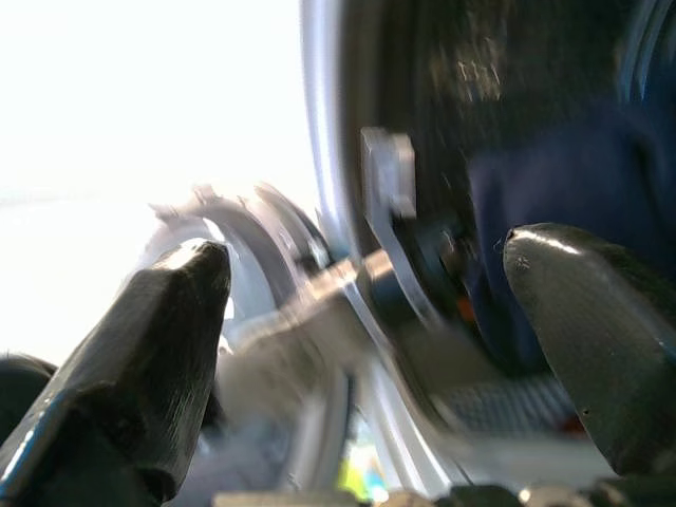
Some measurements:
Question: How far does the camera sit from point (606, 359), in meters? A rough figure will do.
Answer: 0.07 meters.

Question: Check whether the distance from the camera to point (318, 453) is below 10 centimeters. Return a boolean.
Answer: False

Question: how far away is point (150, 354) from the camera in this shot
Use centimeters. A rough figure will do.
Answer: 6 centimeters.

